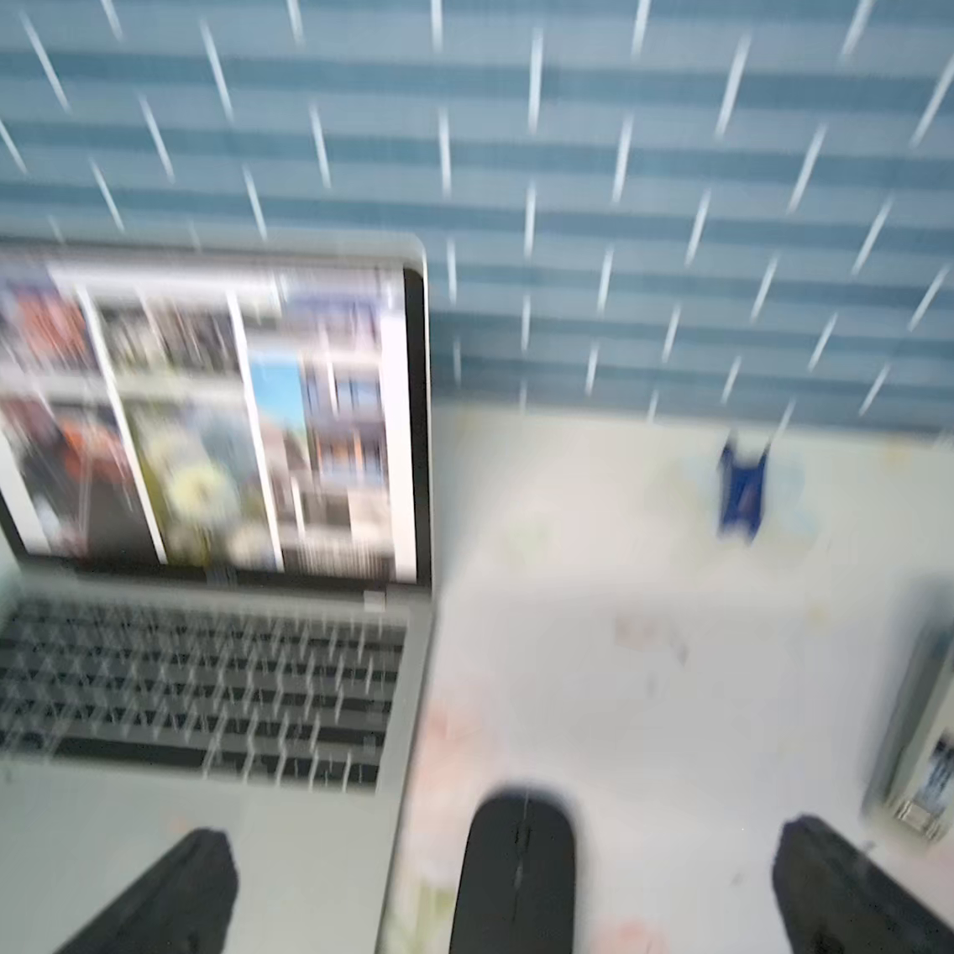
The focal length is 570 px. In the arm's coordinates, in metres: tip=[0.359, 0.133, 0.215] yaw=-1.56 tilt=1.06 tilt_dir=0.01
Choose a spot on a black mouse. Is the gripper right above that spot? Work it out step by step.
Black mouse: pixel (518, 876)
Spot straight below the gripper: (493, 903)
Offset right in the picture ≈ 0.013 m
Offset up in the picture ≈ 0.011 m
Picture right, in the arm's axes = (cos(yaw), sin(yaw)) = (cos(-1.56), sin(-1.56)) = (0.011, -1.000)
Picture up, in the arm's axes = (-sin(yaw), cos(yaw)) = (1.000, 0.011)
Move = offset right × picture right + offset up × picture up = 0.013 × (0.011, -1.000) + 0.011 × (1.000, 0.011) = (0.011, -0.013) m
Goal = tip + move = (0.359, 0.133) + (0.011, -0.013) = (0.370, 0.120) m
Length of the move = √(0.011² + (-0.013)²) = 0.017 m
Lined up (within 0.02 m)? 0.017 < 0.02, so yes
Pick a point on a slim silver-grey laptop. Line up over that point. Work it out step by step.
Slim silver-grey laptop: pixel (182, 680)
Spot straight below the gripper: (493, 903)
Offset right in the picture ≈ -0.201 m
Offset up in the picture ≈ 0.112 m
Picture right, in the arm's axes = (cos(yaw), sin(yaw)) = (cos(-1.56), sin(-1.56)) = (0.011, -1.000)
Picture up, in the arm's axes = (-sin(yaw), cos(yaw)) = (1.000, 0.011)
Move = offset right × picture right + offset up × picture up = -0.201 × (0.011, -1.000) + 0.112 × (1.000, 0.011) = (0.110, 0.202) m
Goal = tip + move = (0.359, 0.133) + (0.110, 0.202) = (0.469, 0.335) m
Length of the move = √(0.110² + 0.202²) = 0.230 m
Already lined up (within 0.02 m)? 0.230 ≥ 0.02, so no
